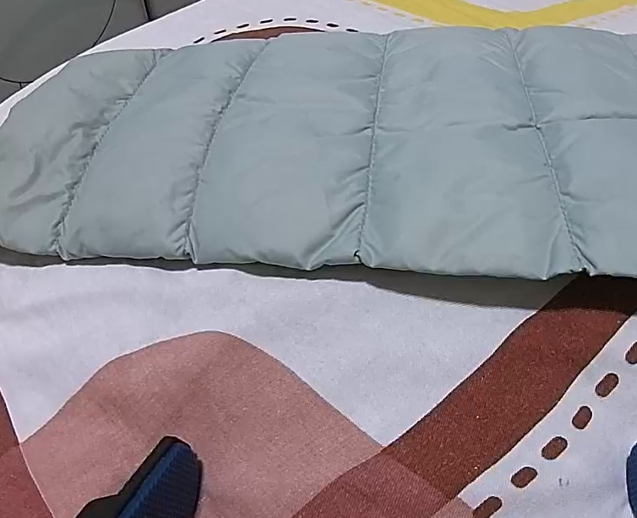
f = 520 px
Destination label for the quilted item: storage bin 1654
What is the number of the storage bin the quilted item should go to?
The quilted item should go to storage bin 1654.
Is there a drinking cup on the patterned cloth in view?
No, there isn't.
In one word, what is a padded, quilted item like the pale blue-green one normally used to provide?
Warmth
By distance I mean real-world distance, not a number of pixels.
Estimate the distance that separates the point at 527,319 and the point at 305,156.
Roughly 3 inches in a straight line.
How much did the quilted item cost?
Can't tell from the photo.
